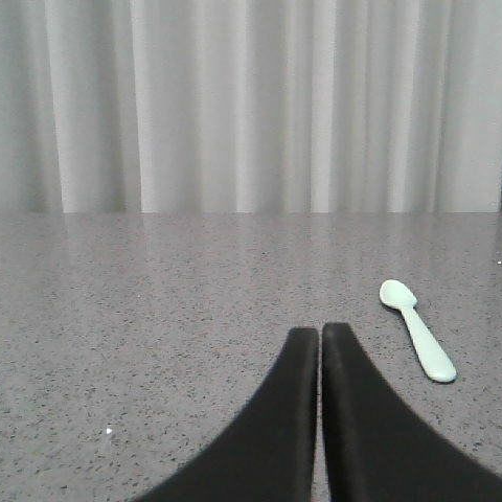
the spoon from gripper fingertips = 366 mm.
